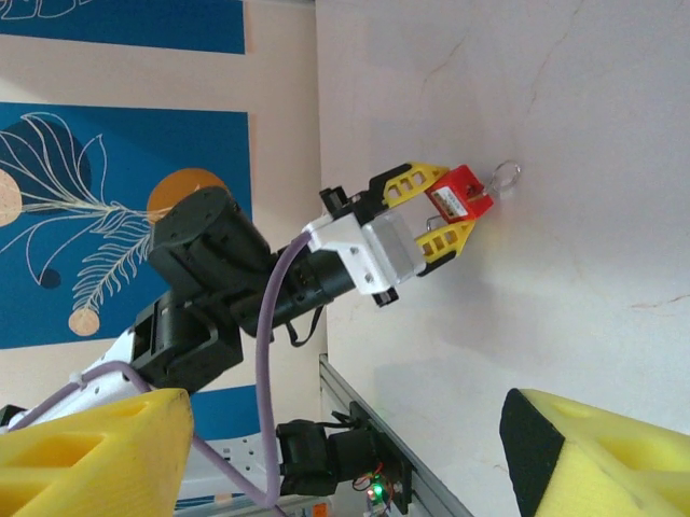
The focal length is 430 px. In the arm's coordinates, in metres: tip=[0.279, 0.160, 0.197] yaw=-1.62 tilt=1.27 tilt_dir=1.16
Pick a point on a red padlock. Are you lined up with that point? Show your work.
Red padlock: at (458, 194)
Going straight down, the gripper lands: right of the image
Offset right in the image ≈ -0.193 m
Offset up in the image ≈ 0.054 m
Image right, in the arm's axes = (cos(yaw), sin(yaw)) = (cos(-1.62), sin(-1.62)) = (-0.049, -0.999)
Image up, in the arm's axes = (-sin(yaw), cos(yaw)) = (0.999, -0.049)
Move = offset right × image right + offset up × image up = -0.193 × (-0.049, -0.999) + 0.054 × (0.999, -0.049) = (0.063, 0.190) m
New position = tip + move = (0.279, 0.160) + (0.063, 0.190) = (0.342, 0.350) m
Length of the move = √(0.063² + 0.190²) = 0.200 m
Lined up (within 0.02 m)? 0.200 ≥ 0.02, so no
